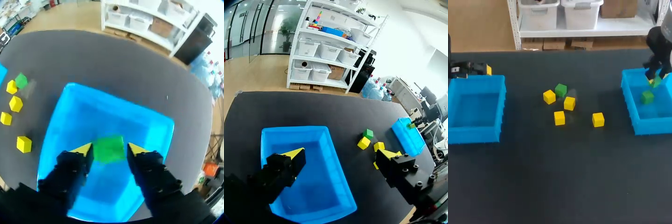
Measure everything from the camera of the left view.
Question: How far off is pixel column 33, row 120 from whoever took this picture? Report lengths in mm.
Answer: approximately 187 mm

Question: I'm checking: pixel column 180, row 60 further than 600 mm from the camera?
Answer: yes

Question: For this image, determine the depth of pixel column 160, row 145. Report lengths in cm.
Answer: approximately 13.2 cm

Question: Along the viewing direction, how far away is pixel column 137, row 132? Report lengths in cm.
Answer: approximately 18.4 cm

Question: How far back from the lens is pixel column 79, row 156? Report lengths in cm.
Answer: approximately 8.4 cm

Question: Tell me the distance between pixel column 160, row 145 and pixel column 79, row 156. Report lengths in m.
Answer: approximately 0.116 m

